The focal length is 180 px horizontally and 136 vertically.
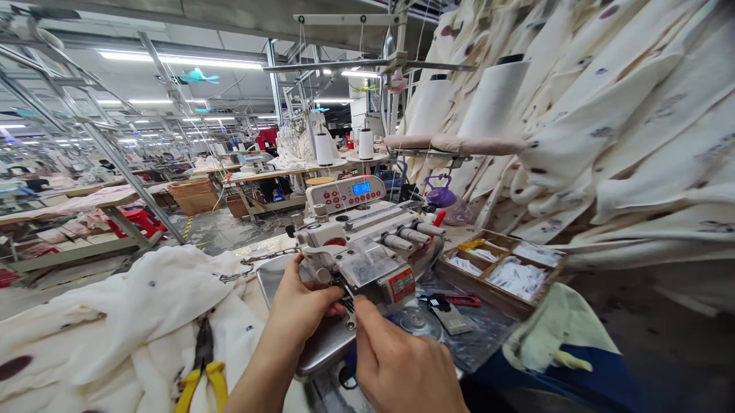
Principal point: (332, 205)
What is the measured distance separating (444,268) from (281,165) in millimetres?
2110

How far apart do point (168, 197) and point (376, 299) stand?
5402mm

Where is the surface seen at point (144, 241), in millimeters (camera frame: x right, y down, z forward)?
(-2081, 535, 1994)

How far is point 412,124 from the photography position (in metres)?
0.468

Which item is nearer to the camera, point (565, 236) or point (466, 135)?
point (466, 135)

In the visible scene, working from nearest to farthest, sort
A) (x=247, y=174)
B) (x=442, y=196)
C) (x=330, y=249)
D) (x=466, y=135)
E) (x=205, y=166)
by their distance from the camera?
(x=330, y=249) → (x=466, y=135) → (x=442, y=196) → (x=247, y=174) → (x=205, y=166)

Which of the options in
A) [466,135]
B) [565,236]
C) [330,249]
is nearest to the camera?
[330,249]

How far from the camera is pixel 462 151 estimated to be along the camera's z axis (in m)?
0.342

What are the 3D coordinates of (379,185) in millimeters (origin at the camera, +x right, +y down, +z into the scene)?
(94, -51, 347)

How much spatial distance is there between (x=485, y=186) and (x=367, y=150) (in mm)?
394

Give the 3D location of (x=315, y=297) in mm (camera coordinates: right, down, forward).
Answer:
(-18, 134, 195)

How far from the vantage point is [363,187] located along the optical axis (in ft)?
1.079

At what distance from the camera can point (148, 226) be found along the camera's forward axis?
235.4 centimetres

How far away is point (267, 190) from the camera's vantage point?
228.8cm

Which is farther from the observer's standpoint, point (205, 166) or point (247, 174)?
point (205, 166)

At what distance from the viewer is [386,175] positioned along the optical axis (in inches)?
20.07

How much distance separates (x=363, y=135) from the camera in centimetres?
51.8

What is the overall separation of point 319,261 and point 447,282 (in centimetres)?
30.4

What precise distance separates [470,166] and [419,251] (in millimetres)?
448

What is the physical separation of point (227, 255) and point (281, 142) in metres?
2.170

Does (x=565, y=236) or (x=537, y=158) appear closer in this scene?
(x=537, y=158)

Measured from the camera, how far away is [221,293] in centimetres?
34.5

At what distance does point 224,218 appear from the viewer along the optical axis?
8.638 ft
